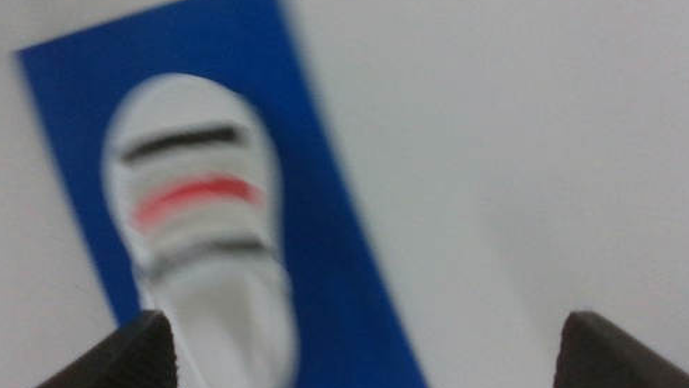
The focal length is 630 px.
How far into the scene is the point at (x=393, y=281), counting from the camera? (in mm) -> About 247 millimetres from the camera.
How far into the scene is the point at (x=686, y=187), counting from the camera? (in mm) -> About 272 millimetres from the camera.
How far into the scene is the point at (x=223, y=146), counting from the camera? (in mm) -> About 208 millimetres from the camera.
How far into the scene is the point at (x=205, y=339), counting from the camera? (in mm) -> About 188 millimetres from the camera.
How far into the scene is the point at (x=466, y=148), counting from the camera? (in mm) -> About 256 millimetres from the camera.
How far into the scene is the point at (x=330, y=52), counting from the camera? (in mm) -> About 248 millimetres from the camera.
